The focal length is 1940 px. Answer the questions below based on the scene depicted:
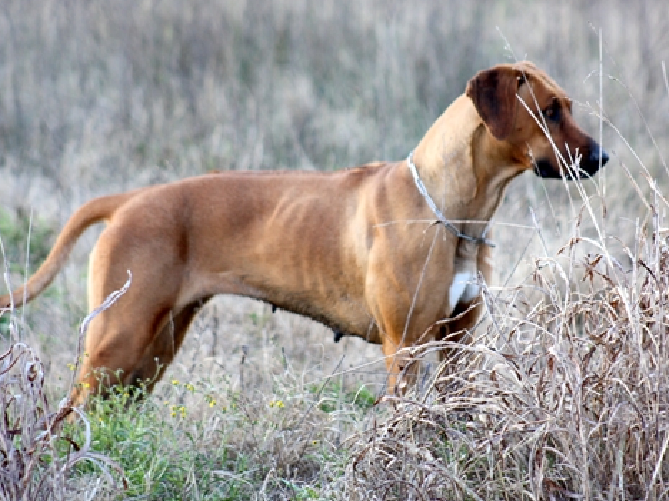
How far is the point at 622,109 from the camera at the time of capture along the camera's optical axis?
59.9ft

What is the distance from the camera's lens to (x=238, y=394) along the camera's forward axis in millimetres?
7436

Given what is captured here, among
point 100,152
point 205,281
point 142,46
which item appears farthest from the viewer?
point 142,46

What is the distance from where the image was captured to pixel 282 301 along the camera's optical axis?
8.95 meters

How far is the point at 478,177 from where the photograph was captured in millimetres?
8155

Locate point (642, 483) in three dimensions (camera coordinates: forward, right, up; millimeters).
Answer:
(5123, 815, -617)

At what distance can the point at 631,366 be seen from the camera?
5.35 metres

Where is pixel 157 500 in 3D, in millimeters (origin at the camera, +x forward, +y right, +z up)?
(6244, -567, -804)

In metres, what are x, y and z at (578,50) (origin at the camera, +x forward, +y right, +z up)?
(19.40, 2.44, 2.00)

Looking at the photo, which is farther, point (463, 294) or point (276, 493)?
point (463, 294)

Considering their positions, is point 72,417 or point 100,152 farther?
point 100,152

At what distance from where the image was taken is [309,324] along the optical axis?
11.2m

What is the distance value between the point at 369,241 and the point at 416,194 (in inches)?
12.3

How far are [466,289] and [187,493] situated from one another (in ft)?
7.45

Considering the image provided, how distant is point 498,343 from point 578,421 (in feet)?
4.20

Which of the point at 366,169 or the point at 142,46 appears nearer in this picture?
the point at 366,169

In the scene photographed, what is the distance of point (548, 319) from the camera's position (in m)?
5.83

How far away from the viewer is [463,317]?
328 inches

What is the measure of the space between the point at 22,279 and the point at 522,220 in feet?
12.0

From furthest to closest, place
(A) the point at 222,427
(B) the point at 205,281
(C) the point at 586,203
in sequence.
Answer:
(B) the point at 205,281 > (A) the point at 222,427 > (C) the point at 586,203

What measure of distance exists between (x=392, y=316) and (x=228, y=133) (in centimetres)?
1001

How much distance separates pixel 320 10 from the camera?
20993 mm

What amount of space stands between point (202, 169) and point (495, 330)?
1089 centimetres
